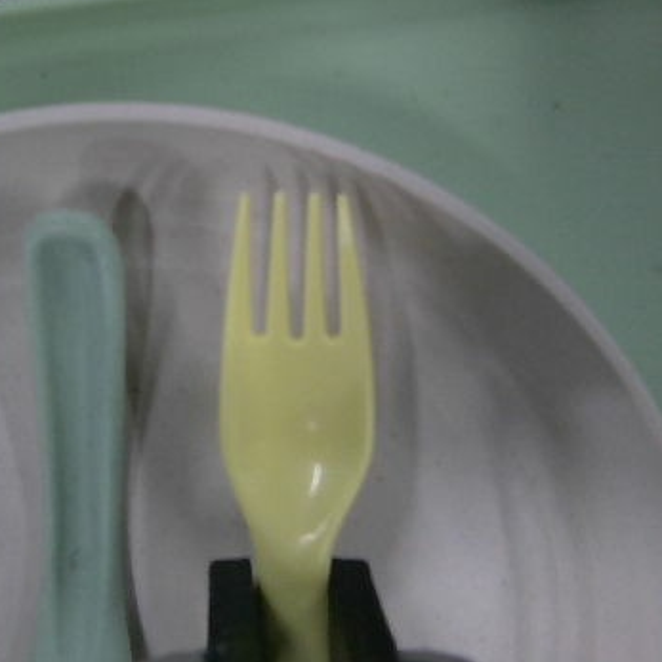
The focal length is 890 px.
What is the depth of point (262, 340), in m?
0.151
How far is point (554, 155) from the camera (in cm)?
16.4
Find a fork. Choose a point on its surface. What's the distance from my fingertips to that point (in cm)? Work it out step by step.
Where the fingertips would meet: pixel (288, 619), depth ≈ 16.0 cm
Fork: pixel (298, 386), depth ≈ 15.0 cm
Ahead = object depth − fingertip depth = 15.0 − 16.0 = -1.0 cm
Right of the fingertips ≈ 0.1 cm
Down from the fingertips ≈ -4.3 cm
Straight-line distance = √(ahead² + right² + down²) = √((-1.0)² + 0.1² + (-4.3)²) = 4.4 cm
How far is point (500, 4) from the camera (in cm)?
16.1
